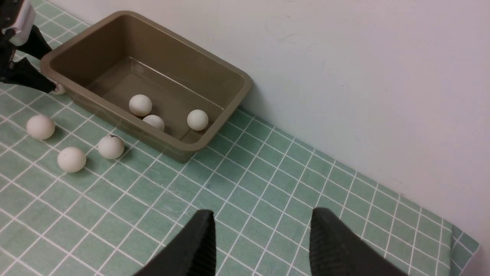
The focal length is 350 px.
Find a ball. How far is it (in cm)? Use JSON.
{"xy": [40, 127], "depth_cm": 54.6}
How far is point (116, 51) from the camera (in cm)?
69.7
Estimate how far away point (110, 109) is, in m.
0.53
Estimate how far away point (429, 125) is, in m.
0.58
